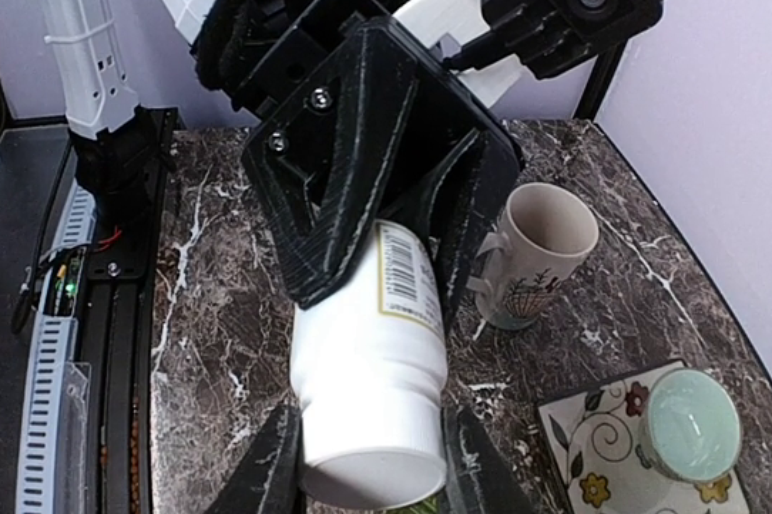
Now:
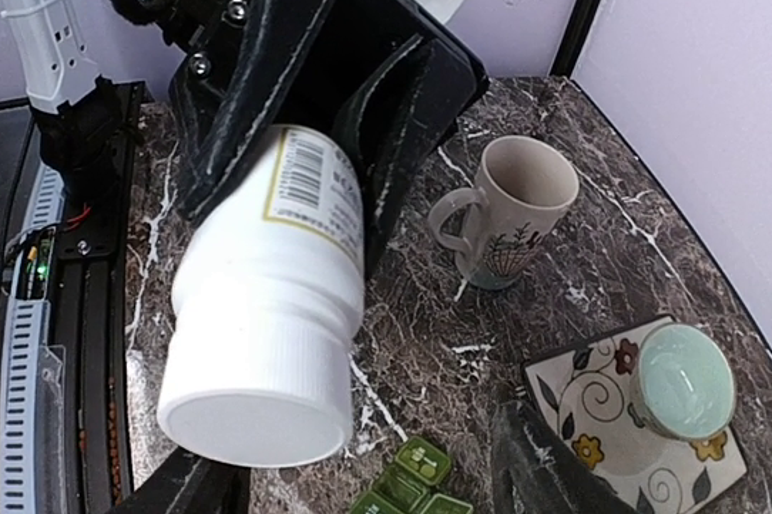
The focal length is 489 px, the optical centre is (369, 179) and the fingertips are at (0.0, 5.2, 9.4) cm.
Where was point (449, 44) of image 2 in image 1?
[498, 135]
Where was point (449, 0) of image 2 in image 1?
[496, 86]
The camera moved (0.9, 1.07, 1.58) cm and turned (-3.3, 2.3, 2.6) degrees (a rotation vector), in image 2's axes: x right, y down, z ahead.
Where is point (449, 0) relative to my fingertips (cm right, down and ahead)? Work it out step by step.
In image 1: (496, 86)
Lens distortion: too large to triangulate
Estimated depth ≈ 15.8 cm
Right of the camera ≈ 2.7 cm
Down from the camera ≈ -6.1 cm
Offset = (right, down, depth) - fingertips = (2.7, -6.1, 15.8) - (0.0, 5.2, 9.4) = (2.7, -11.3, 6.4) cm
Would closing now pinch that exact spot? no
